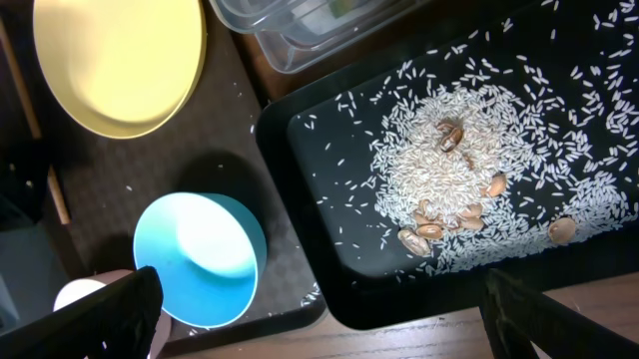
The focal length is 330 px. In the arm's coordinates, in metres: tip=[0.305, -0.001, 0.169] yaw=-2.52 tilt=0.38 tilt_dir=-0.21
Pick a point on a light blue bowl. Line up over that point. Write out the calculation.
Light blue bowl: at (210, 295)
Going straight down, the gripper lands at: (375, 189)
Error right in the image ≈ -0.151 m
Error up in the image ≈ -0.107 m
Image right, in the arm's axes = (cos(yaw), sin(yaw)) = (cos(-2.52), sin(-2.52)) = (-0.813, -0.582)
Image up, in the arm's axes = (-sin(yaw), cos(yaw)) = (0.582, -0.813)
Move = error right × image right + error up × image up = -0.151 × (-0.813, -0.582) + (-0.107) × (0.582, -0.813) = (0.060, 0.175) m
New position = tip + move = (0.305, -0.001) + (0.060, 0.175) = (0.365, 0.174) m
Distance to move = √(0.060² + 0.175²) = 0.185 m
Already lined up (within 0.02 m)? 0.185 ≥ 0.02, so no
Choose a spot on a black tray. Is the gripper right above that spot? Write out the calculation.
Black tray: at (373, 303)
Going straight down, the gripper lands at: (375, 189)
Error right in the image ≈ 0.002 m
Error up in the image ≈ -0.097 m
Image right, in the arm's axes = (cos(yaw), sin(yaw)) = (cos(-2.52), sin(-2.52)) = (-0.813, -0.582)
Image up, in the arm's axes = (-sin(yaw), cos(yaw)) = (0.582, -0.813)
Move = error right × image right + error up × image up = 0.002 × (-0.813, -0.582) + (-0.097) × (0.582, -0.813) = (-0.058, 0.078) m
New position = tip + move = (0.305, -0.001) + (-0.058, 0.078) = (0.247, 0.077) m
Distance to move = √((-0.058)² + 0.078²) = 0.097 m
Lined up (within 0.02 m)? 0.097 ≥ 0.02, so no
